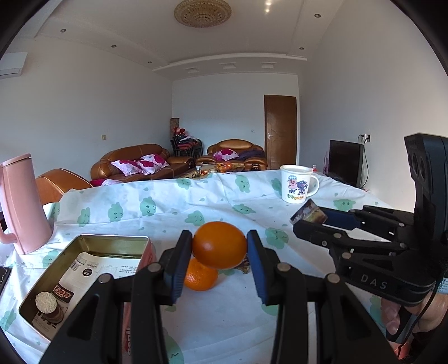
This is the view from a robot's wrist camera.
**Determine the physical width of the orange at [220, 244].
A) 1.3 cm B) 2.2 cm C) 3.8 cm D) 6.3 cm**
C

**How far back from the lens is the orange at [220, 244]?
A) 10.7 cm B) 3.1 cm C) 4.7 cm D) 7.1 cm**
A

